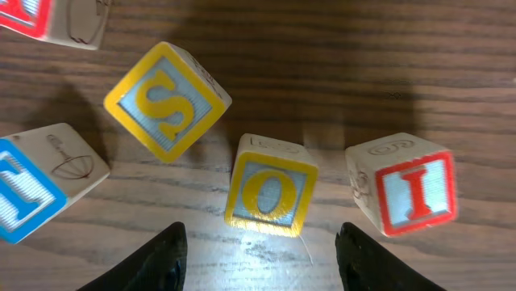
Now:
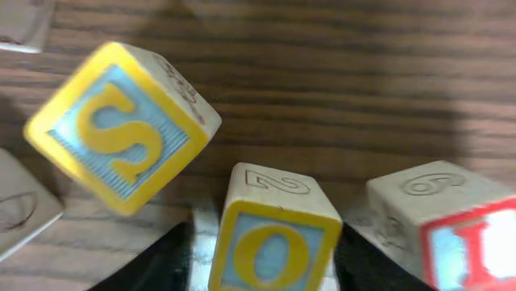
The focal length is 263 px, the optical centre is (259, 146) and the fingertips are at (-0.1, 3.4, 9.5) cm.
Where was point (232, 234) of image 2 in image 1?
[242, 177]
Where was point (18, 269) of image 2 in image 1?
[74, 219]
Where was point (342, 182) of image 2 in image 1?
[326, 150]
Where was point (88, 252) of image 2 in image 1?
[128, 205]
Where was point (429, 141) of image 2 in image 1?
[393, 117]
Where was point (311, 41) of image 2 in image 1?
[301, 40]
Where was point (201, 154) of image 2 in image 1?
[219, 123]
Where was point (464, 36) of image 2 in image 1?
[418, 35]
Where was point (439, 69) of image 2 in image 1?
[400, 61]
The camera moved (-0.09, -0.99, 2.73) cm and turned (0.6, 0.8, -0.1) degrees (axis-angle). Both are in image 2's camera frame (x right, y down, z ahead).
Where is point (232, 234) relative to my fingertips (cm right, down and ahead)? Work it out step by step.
Match in image 1: (242, 177)
Lens distortion: small
Corrected for the turn = (242, 177) rotated by (-0.6, -0.8, 0.1) degrees = (238, 180)
Disparity in y = 180 - 234 = -54 px
Pixels from centre = 180 - 146 = 34 px
Depth = (focal length * move down - pixels from centre * move ahead) / disparity = (263 * (-0.99) - 34 * 2.73) / (-54) = (-260.37 - 92.82) / (-54) = -353.19 / (-54) = 6.5 cm
Right of the camera = (x - centre x) * depth / focal length = (232 - 259) * 6.5 / 263 = -0.7 cm
Down from the camera = (y - centre y) * depth / focal length = (234 - 146) * 6.5 / 263 = 2.2 cm
Offset = (right, down, depth) - fingertips = (-0.7, 2.2, 6.5) - (-0.1, 3.4, 9.5) = (-0.6, -1.2, -3.0) cm
Would the fingertips close on that exact spot? no
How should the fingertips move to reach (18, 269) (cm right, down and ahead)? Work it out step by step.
Match in image 1: (74, 219)
Lens distortion: small
Corrected for the turn = (74, 219) rotated by (-0.6, -0.8, 0.1) degrees = (68, 222)
Disparity in x = 68 - 18 = 50 px
Pixels from centre = 68 - 259 = -191 px
Depth = (focal length * move right - pixels from centre * move ahead) / disparity = (263 * (-0.09) - (-191) * 2.73) / 50 = (-23.67 - (-521.43)) / 50 = 497.76 / 50 = 10.0 cm
Right of the camera = (x - centre x) * depth / focal length = (18 - 259) * 10.0 / 263 = -9.2 cm
Down from the camera = (y - centre y) * depth / focal length = (269 - 146) * 10.0 / 263 = 4.7 cm
Offset = (right, down, depth) - fingertips = (-9.2, 4.7, 10.0) - (-0.1, 3.4, 9.5) = (-9.1, 1.3, 0.5) cm
Would the fingertips close on that exact spot? no
